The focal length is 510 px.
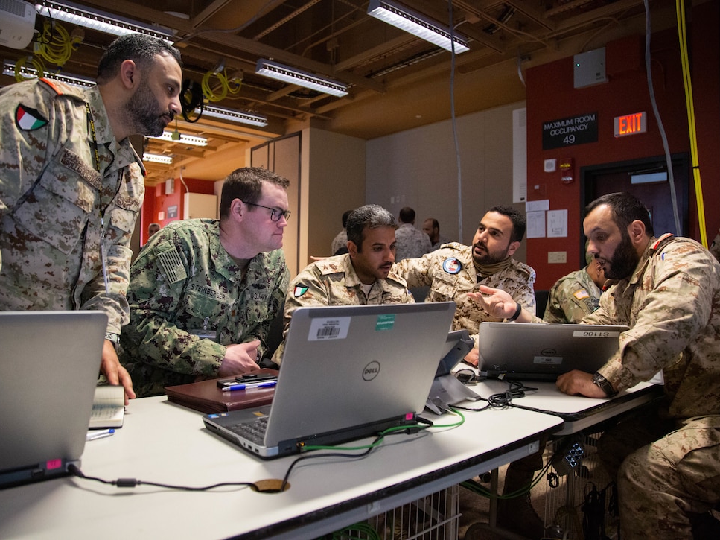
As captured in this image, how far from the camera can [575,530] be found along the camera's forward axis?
5.60 ft

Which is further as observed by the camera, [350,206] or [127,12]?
[350,206]

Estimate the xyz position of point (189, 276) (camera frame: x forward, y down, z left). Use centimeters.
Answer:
(178, 2, 60)

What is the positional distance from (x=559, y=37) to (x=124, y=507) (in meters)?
5.53

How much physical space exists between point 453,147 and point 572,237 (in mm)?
2650

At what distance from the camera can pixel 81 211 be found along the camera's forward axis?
1367 mm

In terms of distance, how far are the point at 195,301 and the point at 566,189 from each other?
13.2 ft

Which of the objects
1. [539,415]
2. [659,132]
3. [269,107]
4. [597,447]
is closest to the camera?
[539,415]

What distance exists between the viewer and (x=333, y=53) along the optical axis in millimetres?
6263

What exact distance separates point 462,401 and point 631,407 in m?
0.61

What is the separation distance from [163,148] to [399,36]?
6.54 meters

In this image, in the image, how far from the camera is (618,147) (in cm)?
453

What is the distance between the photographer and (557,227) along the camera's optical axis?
489 centimetres

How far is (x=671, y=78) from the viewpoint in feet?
13.7

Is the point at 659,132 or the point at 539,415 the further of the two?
the point at 659,132

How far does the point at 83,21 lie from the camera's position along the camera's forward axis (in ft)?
14.2

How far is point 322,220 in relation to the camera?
7945mm

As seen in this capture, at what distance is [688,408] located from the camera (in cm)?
166

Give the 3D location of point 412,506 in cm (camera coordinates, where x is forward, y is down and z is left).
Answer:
(143, 66, -15)

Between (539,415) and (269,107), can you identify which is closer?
(539,415)

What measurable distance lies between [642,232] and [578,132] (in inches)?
127

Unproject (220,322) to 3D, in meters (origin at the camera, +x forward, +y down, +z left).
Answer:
(1.87, 0.19, 0.51)

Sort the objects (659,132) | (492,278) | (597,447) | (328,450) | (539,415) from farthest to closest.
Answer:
(659,132)
(492,278)
(597,447)
(539,415)
(328,450)
